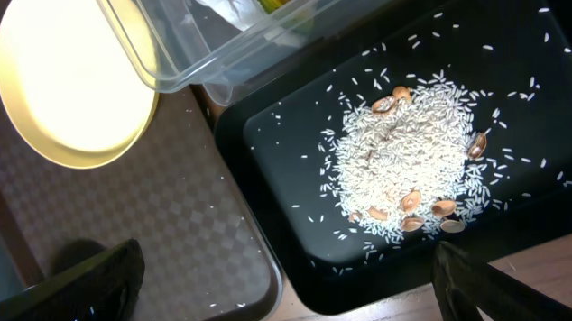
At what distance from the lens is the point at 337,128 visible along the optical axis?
0.249m

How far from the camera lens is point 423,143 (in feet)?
0.774

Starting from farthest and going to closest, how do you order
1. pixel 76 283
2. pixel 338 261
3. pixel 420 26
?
pixel 338 261, pixel 420 26, pixel 76 283

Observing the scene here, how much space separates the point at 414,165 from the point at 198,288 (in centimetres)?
24.4

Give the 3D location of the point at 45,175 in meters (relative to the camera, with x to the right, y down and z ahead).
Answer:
(-0.271, 0.017, 0.324)

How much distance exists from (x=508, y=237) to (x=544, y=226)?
24 mm

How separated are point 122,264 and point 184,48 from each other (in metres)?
0.224

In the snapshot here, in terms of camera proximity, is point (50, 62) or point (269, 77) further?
point (50, 62)

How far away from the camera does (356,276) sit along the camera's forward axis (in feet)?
0.852

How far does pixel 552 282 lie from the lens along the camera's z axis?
23.1cm

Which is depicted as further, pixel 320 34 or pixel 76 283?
pixel 320 34

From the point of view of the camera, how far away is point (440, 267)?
9.1cm

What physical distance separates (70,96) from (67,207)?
0.410 feet

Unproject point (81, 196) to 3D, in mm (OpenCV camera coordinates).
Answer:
(-225, 39, 317)

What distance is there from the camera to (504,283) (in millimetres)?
67

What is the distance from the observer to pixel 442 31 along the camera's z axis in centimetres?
22.2

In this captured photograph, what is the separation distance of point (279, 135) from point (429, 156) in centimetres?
12.6

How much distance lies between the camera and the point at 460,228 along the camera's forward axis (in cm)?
23.8

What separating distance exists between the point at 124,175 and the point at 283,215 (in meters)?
0.173

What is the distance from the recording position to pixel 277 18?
0.143 meters

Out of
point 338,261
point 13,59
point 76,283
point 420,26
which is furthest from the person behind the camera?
point 13,59

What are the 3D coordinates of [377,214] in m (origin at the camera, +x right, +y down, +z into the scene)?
(0.078, 0.046, 0.251)
